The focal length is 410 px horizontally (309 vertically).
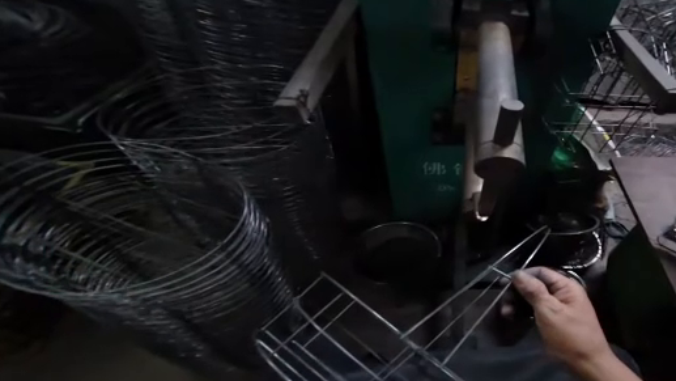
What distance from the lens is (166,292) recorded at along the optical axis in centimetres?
65.0

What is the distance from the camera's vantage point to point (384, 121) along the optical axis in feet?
2.635

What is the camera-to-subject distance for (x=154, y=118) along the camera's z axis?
848mm

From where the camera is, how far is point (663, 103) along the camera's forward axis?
1.138 feet

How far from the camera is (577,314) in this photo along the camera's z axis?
0.304 metres

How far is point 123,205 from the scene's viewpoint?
2.685 feet

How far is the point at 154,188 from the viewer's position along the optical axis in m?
0.782

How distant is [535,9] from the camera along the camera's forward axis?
0.464 m

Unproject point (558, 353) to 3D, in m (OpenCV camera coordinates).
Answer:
(0.165, 0.176, 0.305)

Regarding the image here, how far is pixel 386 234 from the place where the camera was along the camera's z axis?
1108 mm
